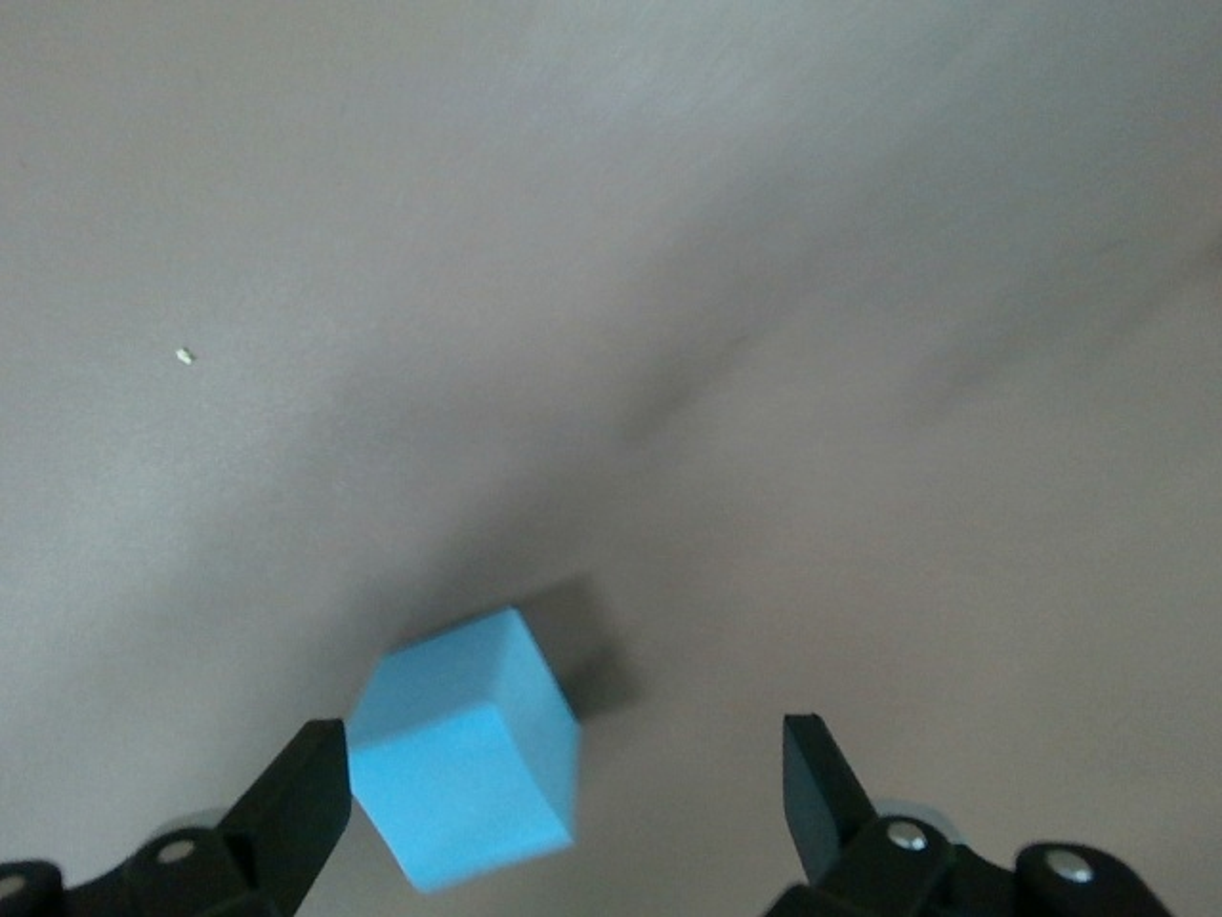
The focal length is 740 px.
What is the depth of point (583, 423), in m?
0.257
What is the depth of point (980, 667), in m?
0.292
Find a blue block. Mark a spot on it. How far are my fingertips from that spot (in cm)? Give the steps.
Where the fingertips would meet: pixel (567, 730), depth ≈ 16.4 cm
Blue block: pixel (464, 730), depth ≈ 21.4 cm
Ahead = object depth − fingertip depth = 21.4 − 16.4 = 5.0 cm
Right of the fingertips ≈ -3.3 cm
Down from the fingertips ≈ 1.8 cm
Straight-line distance = √(ahead² + right² + down²) = √(5.0² + (-3.3)² + 1.8²) = 6.3 cm
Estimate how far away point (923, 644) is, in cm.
28.8
